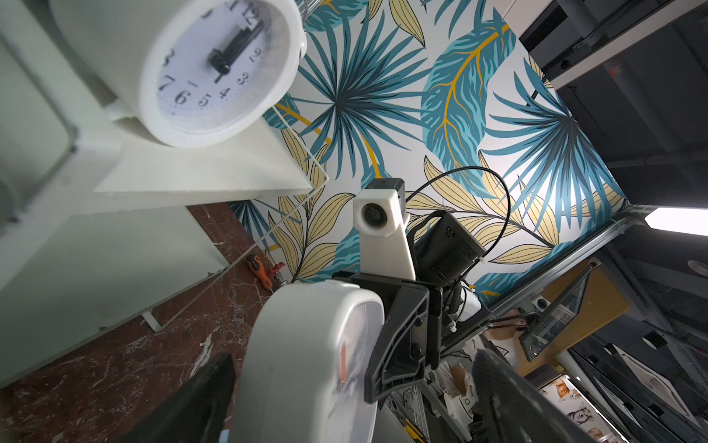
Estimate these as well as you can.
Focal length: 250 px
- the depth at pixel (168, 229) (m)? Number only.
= 0.320
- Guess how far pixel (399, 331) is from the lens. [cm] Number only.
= 16.5
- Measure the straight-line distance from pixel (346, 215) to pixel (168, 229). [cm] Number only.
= 52.0
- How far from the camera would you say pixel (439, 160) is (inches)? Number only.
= 29.0
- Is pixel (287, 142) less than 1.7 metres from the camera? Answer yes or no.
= Yes.
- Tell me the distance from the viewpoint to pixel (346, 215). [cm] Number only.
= 79.2
